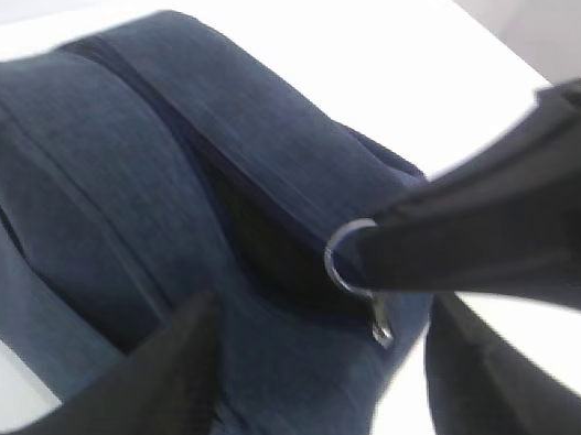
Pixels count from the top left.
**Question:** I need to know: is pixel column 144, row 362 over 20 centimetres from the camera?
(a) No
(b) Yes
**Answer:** a

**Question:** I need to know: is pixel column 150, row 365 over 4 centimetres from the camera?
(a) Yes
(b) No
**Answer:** a

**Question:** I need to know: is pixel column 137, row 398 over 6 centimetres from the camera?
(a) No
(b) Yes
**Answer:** b

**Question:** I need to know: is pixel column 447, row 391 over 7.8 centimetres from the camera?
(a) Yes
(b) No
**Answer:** a

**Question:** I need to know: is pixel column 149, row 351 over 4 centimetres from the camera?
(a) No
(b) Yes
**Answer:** b

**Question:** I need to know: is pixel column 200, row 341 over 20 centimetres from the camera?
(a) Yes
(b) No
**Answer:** b

